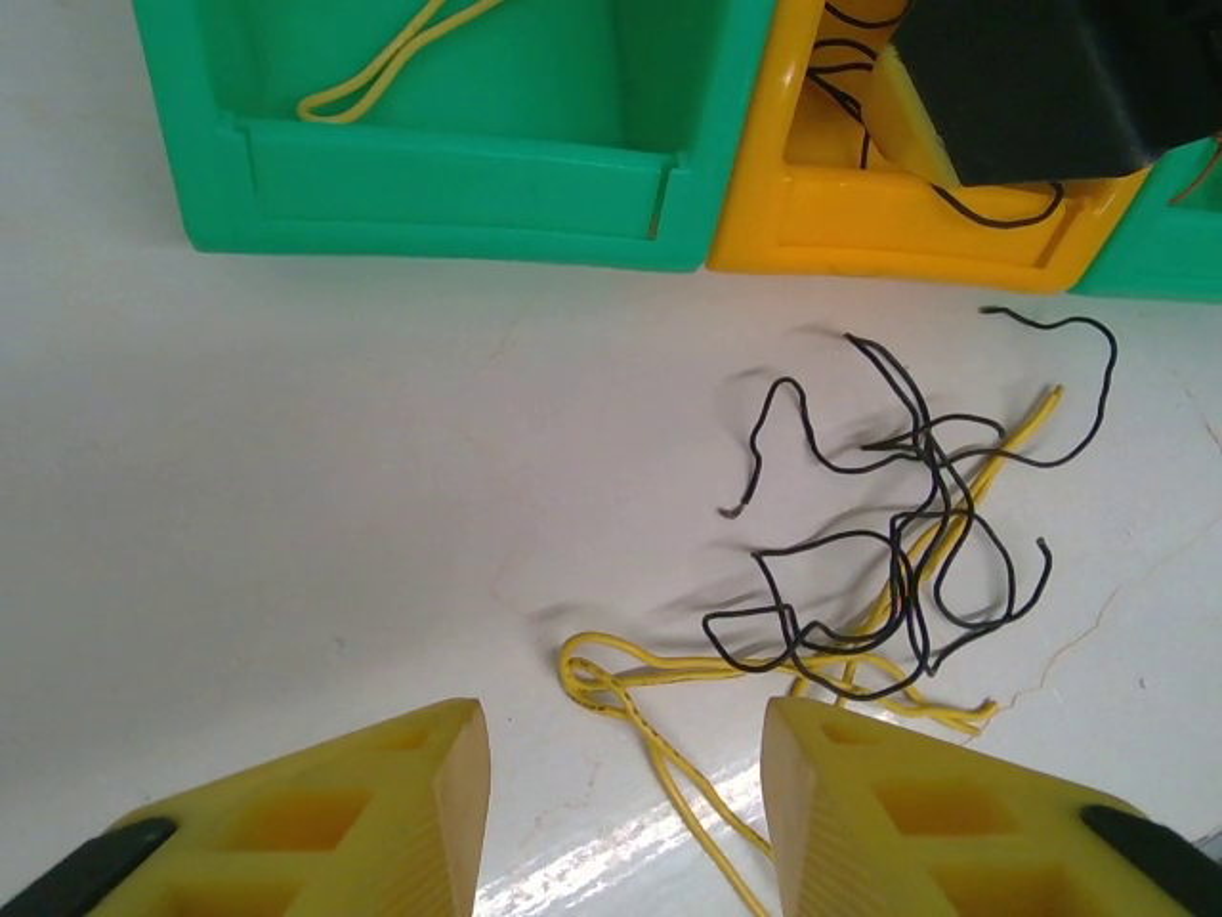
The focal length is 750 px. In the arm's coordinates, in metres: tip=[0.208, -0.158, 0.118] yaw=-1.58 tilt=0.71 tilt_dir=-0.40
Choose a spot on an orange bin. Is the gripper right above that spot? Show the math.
Orange bin: at (808, 211)
Spot straight below the gripper: (498, 674)
Offset right in the image ≈ 0.069 m
Offset up in the image ≈ 0.114 m
Image right, in the arm's axes = (cos(yaw), sin(yaw)) = (cos(-1.58), sin(-1.58)) = (-0.009, -1.000)
Image up, in the arm's axes = (-sin(yaw), cos(yaw)) = (1.000, -0.009)
Move = offset right × image right + offset up × image up = 0.069 × (-0.009, -1.000) + 0.114 × (1.000, -0.009) = (0.113, -0.070) m
New position = tip + move = (0.208, -0.158) + (0.113, -0.070) = (0.321, -0.228) m
Length of the move = √(0.113² + (-0.070)²) = 0.133 m
Lined up (within 0.02 m)? 0.133 ≥ 0.02, so no
